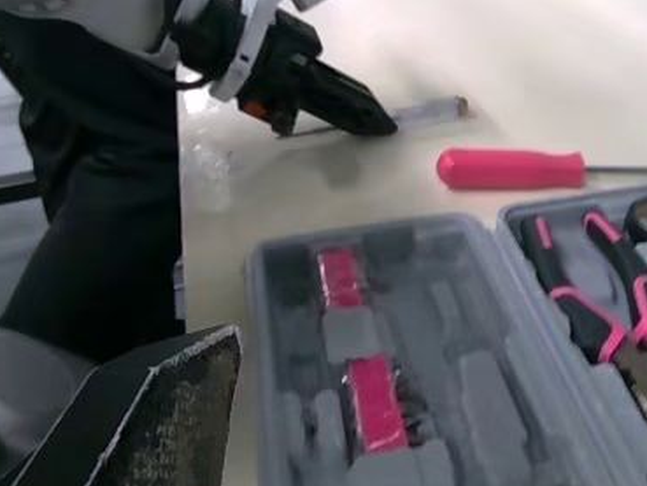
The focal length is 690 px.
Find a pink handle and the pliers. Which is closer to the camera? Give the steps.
Pink handle: pixel (469, 169), depth ≈ 38.8 cm
Pliers: pixel (644, 350), depth ≈ 28.5 cm
Comparison: 28.5 < 38.8
Closer to the camera: pliers
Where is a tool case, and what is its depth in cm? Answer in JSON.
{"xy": [530, 481], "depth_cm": 24.5}
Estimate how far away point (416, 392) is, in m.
0.28
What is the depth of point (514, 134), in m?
0.45
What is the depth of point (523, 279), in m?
0.32
